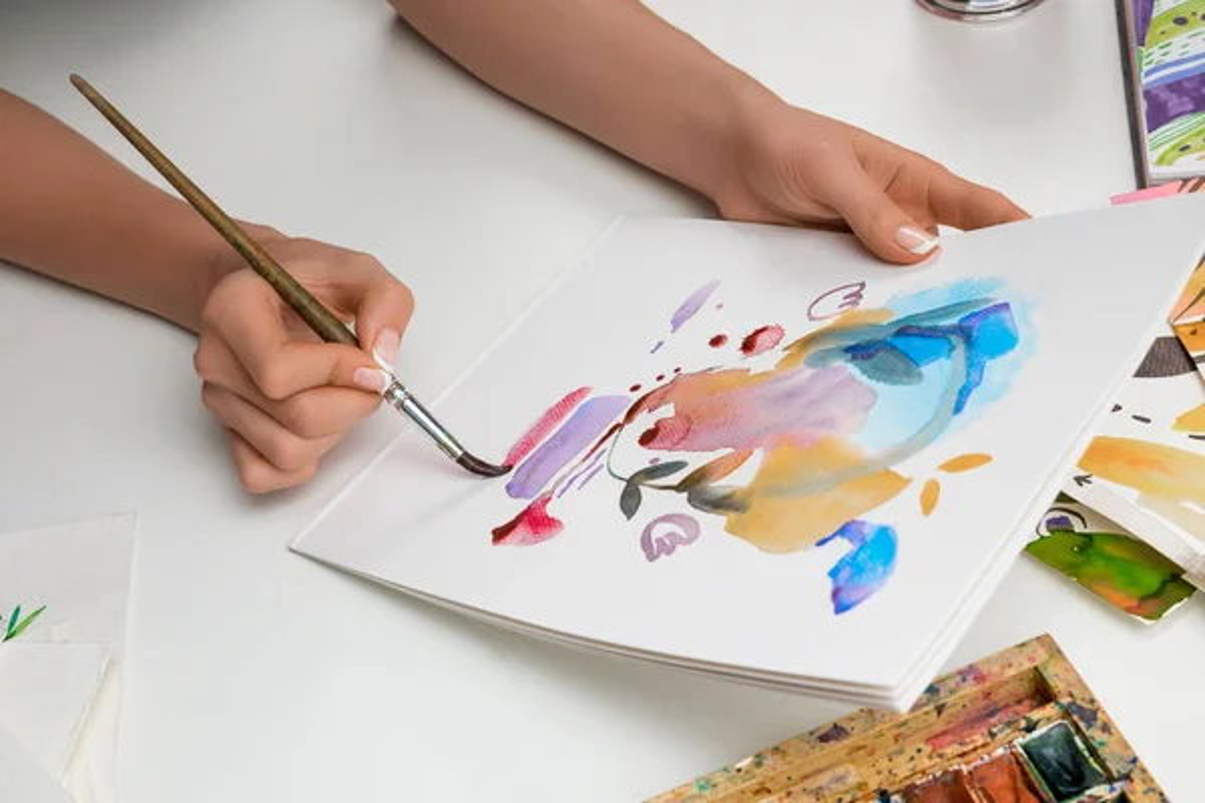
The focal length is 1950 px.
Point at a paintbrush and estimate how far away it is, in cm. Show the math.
Location: (284, 284)
Edge pixels: (71, 79), (493, 476)
Apparent size = √((493 − 71)² + (476 − 79)²) = 579 px
Actual size ≈ 19.0 cm
Depth = focal length × actual size / apparent size = 1950 × 19.0 / 579 = 64.0 cm
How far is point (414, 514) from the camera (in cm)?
64.8
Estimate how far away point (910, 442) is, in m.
0.581
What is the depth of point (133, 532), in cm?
67.7
